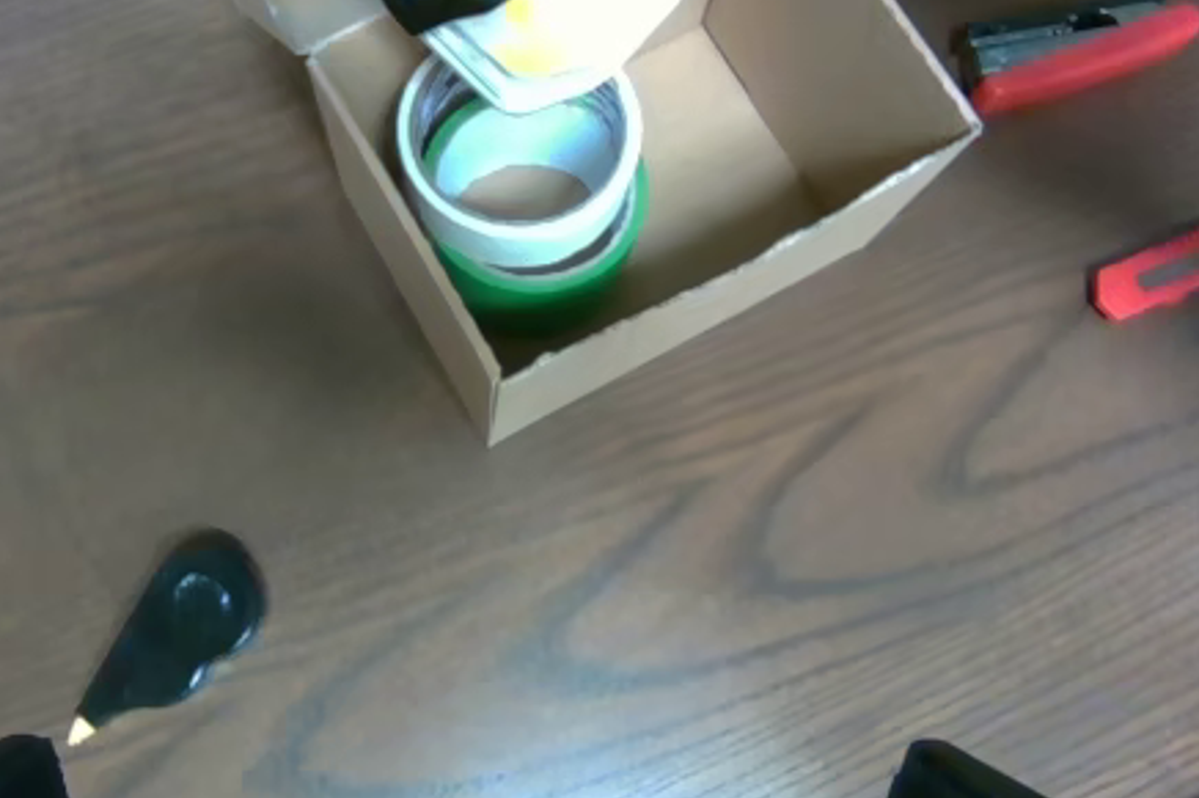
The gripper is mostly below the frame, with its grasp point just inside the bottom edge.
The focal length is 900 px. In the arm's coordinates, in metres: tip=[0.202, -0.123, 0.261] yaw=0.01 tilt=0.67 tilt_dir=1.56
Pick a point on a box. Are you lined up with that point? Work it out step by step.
Box: pixel (812, 119)
Spot straight below the gripper: (455, 699)
Offset right in the image: about 0.149 m
Offset up in the image: about 0.240 m
Image right, in the arm's axes = (cos(yaw), sin(yaw)) = (cos(0.01), sin(0.01)) = (1.000, 0.010)
Image up, in the arm's axes = (-sin(yaw), cos(yaw)) = (-0.010, 1.000)
Move = offset right * image right + offset up * image up = 0.149 * (1.000, 0.010) + 0.240 * (-0.010, 1.000) = (0.147, 0.241) m
Target = tip + move = (0.202, -0.123) + (0.147, 0.241) = (0.349, 0.118) m
Distance to move = sqrt(0.147^2 + 0.241^2) = 0.282 m
Lined up (within 0.02 m)? 0.282 >= 0.02, so no
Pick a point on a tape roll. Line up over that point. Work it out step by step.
Tape roll: pixel (576, 138)
Spot straight below the gripper: (455, 699)
Offset right in the image: about 0.048 m
Offset up in the image: about 0.224 m
Image right, in the arm's axes = (cos(yaw), sin(yaw)) = (cos(0.01), sin(0.01)) = (1.000, 0.010)
Image up, in the arm's axes = (-sin(yaw), cos(yaw)) = (-0.010, 1.000)
Move = offset right * image right + offset up * image up = 0.048 * (1.000, 0.010) + 0.224 * (-0.010, 1.000) = (0.046, 0.224) m
Target = tip + move = (0.202, -0.123) + (0.046, 0.224) = (0.248, 0.101) m
Distance to move = sqrt(0.046^2 + 0.224^2) = 0.229 m
Lined up to begin with (within 0.02 m)? 0.229 >= 0.02, so no
